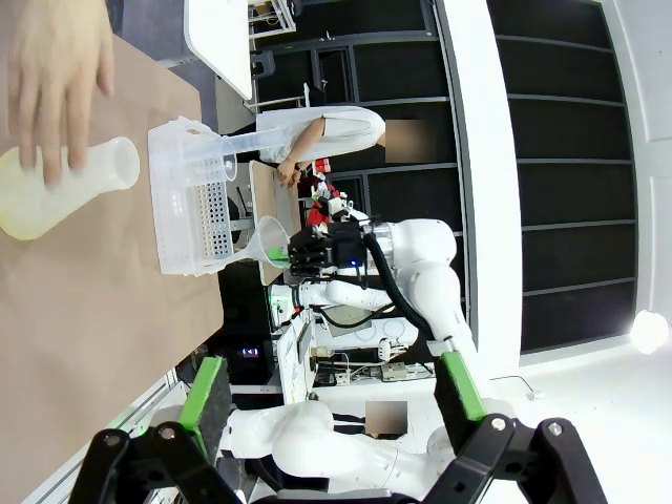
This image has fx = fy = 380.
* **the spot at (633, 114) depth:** 376.2 centimeters
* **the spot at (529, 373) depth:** 411.6 centimeters
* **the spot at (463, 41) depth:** 390.5 centimeters
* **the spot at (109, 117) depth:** 48.8 centimeters
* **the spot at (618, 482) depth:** 204.9 centimeters
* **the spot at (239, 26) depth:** 118.5 centimeters
